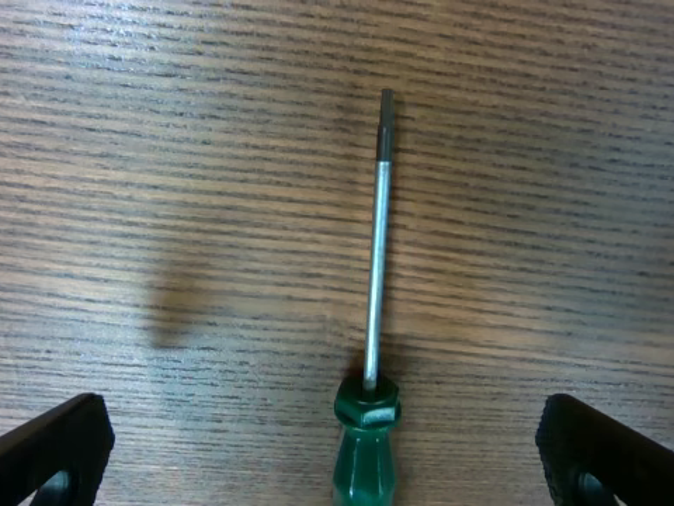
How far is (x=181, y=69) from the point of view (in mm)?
89

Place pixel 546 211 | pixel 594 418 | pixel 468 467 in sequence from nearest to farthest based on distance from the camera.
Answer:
pixel 594 418 → pixel 546 211 → pixel 468 467

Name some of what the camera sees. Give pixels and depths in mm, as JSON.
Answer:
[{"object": "green handle", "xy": [367, 453], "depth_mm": 107}]

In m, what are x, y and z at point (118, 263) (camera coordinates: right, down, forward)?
(-0.050, 0.002, 0.103)

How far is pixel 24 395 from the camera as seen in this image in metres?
0.116

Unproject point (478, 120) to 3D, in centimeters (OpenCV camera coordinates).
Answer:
(2.9, -2.7, 9.4)

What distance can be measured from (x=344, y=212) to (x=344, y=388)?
4.1 cm

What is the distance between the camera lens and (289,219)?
0.100m

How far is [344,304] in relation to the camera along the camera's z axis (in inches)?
4.25

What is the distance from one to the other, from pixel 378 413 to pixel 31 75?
0.101 meters

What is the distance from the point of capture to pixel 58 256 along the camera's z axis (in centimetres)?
10.2

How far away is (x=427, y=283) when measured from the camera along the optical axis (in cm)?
10.6

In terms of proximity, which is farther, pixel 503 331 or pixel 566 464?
pixel 503 331

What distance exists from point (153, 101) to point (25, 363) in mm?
75

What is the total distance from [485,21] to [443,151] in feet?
0.083

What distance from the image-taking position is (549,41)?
8.9cm

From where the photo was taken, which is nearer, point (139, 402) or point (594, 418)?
point (594, 418)

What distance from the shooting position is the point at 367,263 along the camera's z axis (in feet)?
0.343
